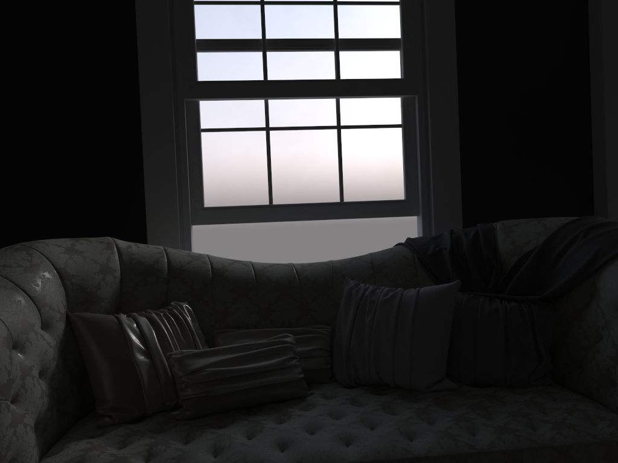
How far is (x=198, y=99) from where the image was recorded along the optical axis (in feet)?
10.0

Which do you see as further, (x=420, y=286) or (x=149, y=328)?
(x=420, y=286)

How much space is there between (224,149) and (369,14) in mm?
1174

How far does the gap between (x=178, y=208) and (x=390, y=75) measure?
4.84 feet

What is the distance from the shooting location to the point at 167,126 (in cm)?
300

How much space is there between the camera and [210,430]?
1.84 m

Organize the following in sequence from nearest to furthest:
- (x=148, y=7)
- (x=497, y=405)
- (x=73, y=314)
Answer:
(x=497, y=405) → (x=73, y=314) → (x=148, y=7)

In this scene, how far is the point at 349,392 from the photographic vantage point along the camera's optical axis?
7.19 ft

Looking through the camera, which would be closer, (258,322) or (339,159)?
(258,322)

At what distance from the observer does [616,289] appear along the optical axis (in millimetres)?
2000

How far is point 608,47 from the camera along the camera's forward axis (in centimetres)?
328

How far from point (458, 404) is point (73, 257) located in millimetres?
1654

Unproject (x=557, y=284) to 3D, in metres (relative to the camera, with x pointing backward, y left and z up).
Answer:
(-2.20, -1.03, -0.17)

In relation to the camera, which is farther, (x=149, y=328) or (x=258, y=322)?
(x=258, y=322)

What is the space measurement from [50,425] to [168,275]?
2.71ft

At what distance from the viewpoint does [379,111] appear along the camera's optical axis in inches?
128

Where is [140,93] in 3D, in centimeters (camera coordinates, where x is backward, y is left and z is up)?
(-298, 94, 83)

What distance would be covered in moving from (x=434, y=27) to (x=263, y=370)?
7.45ft

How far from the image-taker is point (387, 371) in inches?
86.4

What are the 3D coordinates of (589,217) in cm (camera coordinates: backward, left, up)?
(-237, -125, 11)

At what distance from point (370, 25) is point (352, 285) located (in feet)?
5.44

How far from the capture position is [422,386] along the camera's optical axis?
7.03 ft

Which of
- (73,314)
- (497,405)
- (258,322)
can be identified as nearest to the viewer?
(497,405)
